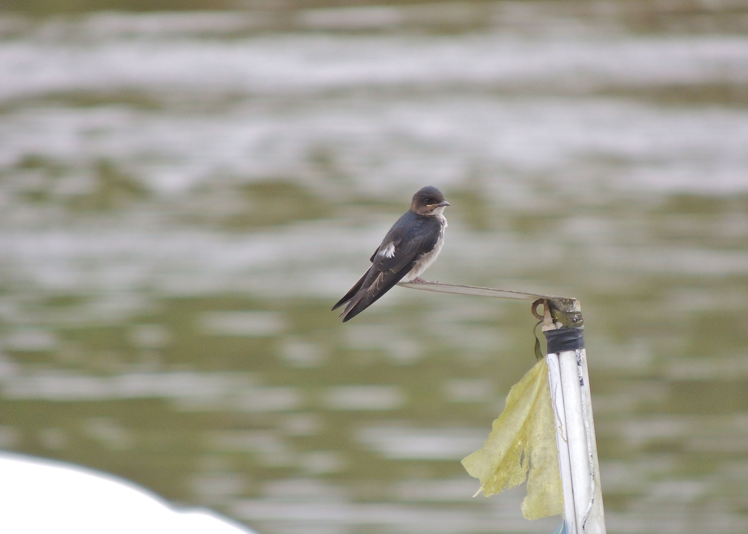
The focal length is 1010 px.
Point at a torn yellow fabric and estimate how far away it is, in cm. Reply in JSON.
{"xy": [528, 439], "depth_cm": 76.5}
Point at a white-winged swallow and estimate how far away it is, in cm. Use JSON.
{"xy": [401, 251], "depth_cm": 96.3}
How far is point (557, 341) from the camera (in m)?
0.70
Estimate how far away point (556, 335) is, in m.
0.70
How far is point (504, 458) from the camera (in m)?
0.76
